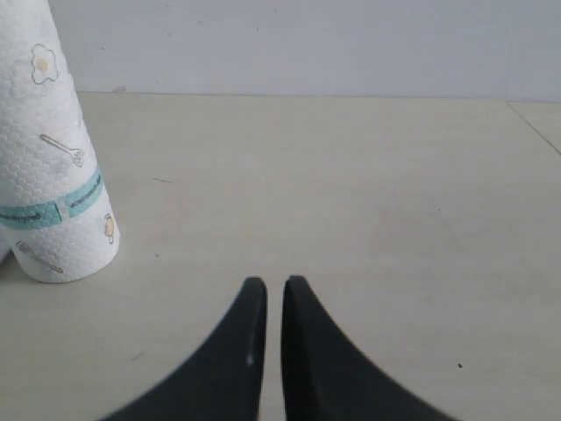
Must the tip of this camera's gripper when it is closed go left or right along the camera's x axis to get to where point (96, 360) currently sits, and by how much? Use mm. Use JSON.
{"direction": "left", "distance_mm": 121}

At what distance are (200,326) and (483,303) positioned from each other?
218 mm

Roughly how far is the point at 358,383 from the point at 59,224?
0.308 meters

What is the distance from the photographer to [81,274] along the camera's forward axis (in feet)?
1.147

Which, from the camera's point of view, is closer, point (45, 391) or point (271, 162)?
point (45, 391)

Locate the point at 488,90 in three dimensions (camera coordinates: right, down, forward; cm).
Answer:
(32.3, -15.6, 67.3)

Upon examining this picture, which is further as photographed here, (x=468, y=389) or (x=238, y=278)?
(x=238, y=278)

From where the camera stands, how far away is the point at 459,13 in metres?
0.600

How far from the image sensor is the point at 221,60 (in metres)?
0.644

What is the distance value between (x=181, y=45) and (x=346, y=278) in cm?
44.1

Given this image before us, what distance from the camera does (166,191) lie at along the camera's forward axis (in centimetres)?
45.6

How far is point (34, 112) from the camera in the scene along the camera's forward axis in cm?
27.7

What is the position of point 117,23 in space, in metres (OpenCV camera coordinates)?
(-0.227, -0.237, 0.613)

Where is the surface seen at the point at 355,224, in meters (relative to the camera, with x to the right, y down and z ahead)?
(0.073, 0.032, 0.415)

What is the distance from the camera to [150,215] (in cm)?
42.1

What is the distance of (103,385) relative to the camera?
0.907 feet

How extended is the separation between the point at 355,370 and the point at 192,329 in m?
0.260

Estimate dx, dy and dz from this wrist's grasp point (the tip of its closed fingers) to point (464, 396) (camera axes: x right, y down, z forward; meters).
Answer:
(0.118, 0.098, 0.156)

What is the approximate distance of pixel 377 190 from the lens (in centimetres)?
46.6

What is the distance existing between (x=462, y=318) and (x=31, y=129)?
1.078 ft

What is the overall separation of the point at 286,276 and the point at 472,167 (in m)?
0.287

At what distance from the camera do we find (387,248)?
0.389 metres

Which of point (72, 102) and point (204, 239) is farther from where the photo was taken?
point (204, 239)

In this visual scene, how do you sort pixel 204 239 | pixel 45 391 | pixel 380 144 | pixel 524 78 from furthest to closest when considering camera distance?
1. pixel 524 78
2. pixel 380 144
3. pixel 204 239
4. pixel 45 391

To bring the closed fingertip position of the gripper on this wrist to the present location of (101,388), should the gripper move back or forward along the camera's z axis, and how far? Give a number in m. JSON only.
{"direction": "forward", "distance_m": 0.154}

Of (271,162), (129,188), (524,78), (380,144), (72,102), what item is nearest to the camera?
(72,102)

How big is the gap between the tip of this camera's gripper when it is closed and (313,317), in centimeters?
2.9
